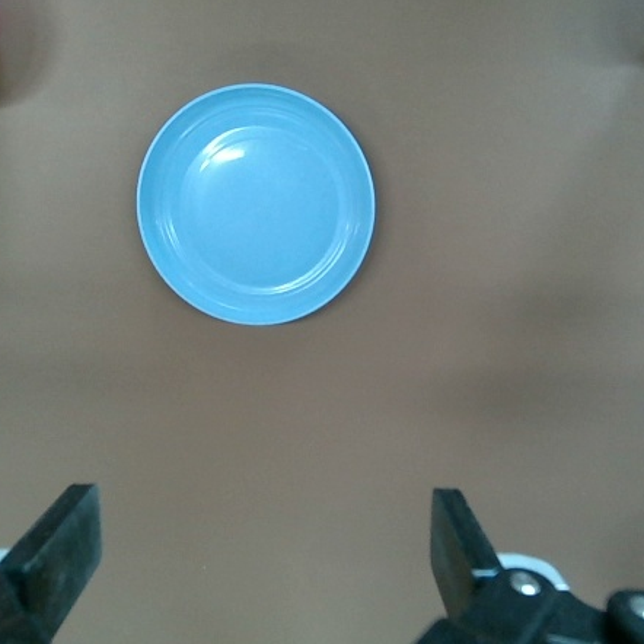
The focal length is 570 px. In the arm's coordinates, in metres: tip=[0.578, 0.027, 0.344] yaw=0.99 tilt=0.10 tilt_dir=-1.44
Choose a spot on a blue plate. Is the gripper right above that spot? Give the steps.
Blue plate: pixel (257, 200)
Spot straight below the gripper: (320, 297)
Error right in the picture ≈ -0.054 m
Error up in the picture ≈ 0.083 m
Picture right, in the arm's axes = (cos(yaw), sin(yaw)) = (cos(0.99), sin(0.99)) = (0.549, 0.836)
Picture up, in the arm's axes = (-sin(yaw), cos(yaw)) = (-0.836, 0.549)
Move = error right × picture right + error up × picture up = -0.054 × (0.549, 0.836) + 0.083 × (-0.836, 0.549) = (-0.099, 0.000) m
Goal = tip + move = (0.578, 0.027) + (-0.099, 0.000) = (0.479, 0.027) m
Length of the move = √((-0.099)² + 0.000²) = 0.099 m
Lined up (within 0.02 m)? 0.099 ≥ 0.02, so no
